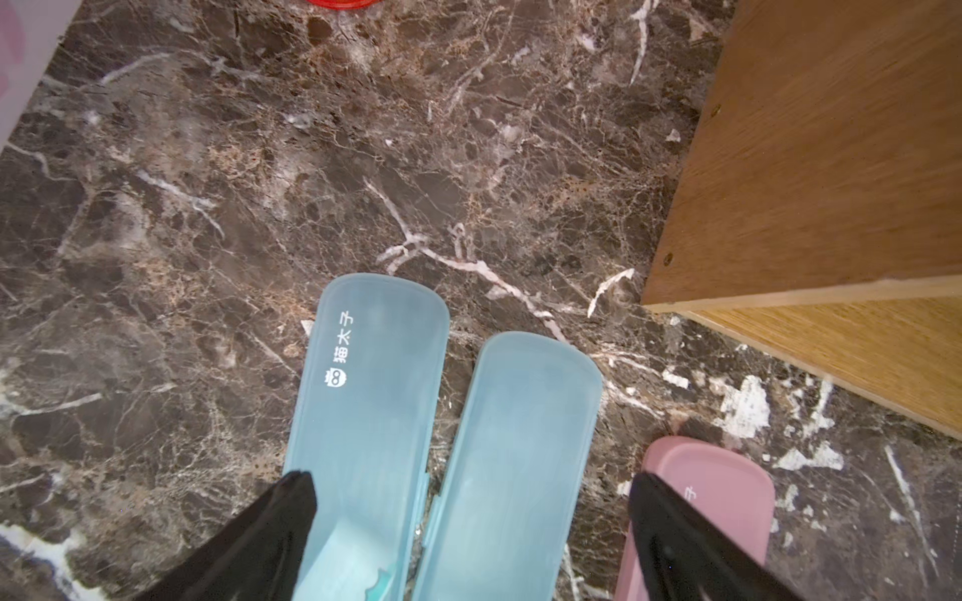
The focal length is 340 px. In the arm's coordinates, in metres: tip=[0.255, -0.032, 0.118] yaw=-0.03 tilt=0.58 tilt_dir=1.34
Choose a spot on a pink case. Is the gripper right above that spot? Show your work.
Pink case: pixel (729, 489)
Going straight down, the gripper lands at: (446, 406)
Offset right in the picture: about 0.163 m
Offset up in the picture: about -0.043 m
Picture right, in the arm's axes = (cos(yaw), sin(yaw)) = (cos(-0.03), sin(-0.03)) = (1.000, -0.030)
Picture up, in the arm's axes = (-sin(yaw), cos(yaw)) = (0.030, 1.000)
Move = offset right * picture right + offset up * picture up = 0.163 * (1.000, -0.030) + (-0.043) * (0.030, 1.000) = (0.162, -0.048) m
Target = tip + move = (0.255, -0.032) + (0.162, -0.048) = (0.417, -0.080) m
Distance to move = sqrt(0.162^2 + (-0.048)^2) = 0.169 m
Lined up (within 0.02 m)? 0.169 >= 0.02, so no
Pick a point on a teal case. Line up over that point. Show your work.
Teal case: pixel (358, 441)
Going straight down, the gripper lands at: (446, 406)
Offset right in the picture: about -0.048 m
Offset up in the picture: about -0.013 m
Picture right, in the arm's axes = (cos(yaw), sin(yaw)) = (cos(-0.03), sin(-0.03)) = (1.000, -0.030)
Picture up, in the arm's axes = (-sin(yaw), cos(yaw)) = (0.030, 1.000)
Move = offset right * picture right + offset up * picture up = -0.048 * (1.000, -0.030) + (-0.013) * (0.030, 1.000) = (-0.048, -0.012) m
Target = tip + move = (0.255, -0.032) + (-0.048, -0.012) = (0.207, -0.044) m
Distance to move = sqrt((-0.048)^2 + (-0.012)^2) = 0.049 m
Lined up already (within 0.02 m)? 0.049 >= 0.02, so no
